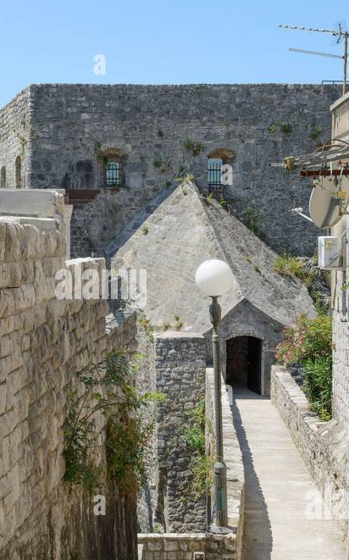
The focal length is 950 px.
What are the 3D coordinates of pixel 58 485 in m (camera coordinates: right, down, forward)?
(-0.97, 1.71, 7.81)

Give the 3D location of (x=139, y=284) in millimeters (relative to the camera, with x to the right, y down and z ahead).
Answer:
(-912, 111, 24651)

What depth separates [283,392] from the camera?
773 inches

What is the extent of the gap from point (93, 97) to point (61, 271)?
22459mm

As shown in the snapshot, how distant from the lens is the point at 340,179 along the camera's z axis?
458 inches

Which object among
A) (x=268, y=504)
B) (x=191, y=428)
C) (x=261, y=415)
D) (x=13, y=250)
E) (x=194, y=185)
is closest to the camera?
(x=13, y=250)

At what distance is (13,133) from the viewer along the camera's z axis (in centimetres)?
3148

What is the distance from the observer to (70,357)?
28.0ft

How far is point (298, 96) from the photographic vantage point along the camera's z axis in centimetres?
2976

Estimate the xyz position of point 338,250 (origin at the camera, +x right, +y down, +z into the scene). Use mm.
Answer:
(2060, -369, 12244)

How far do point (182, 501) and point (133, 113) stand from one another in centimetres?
1558

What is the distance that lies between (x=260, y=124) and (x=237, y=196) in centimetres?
227

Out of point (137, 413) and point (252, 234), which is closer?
point (137, 413)

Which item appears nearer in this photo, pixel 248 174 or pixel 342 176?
pixel 342 176

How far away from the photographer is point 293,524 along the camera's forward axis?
1294 cm

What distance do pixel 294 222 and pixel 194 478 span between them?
46.1 feet

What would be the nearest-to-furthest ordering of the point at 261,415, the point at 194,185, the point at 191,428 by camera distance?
the point at 191,428, the point at 261,415, the point at 194,185

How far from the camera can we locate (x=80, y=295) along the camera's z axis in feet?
28.9

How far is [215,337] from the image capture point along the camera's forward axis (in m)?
9.90

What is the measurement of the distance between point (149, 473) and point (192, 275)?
729cm

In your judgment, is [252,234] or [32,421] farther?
[252,234]

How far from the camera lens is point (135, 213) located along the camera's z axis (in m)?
29.8

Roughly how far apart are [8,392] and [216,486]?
157 inches
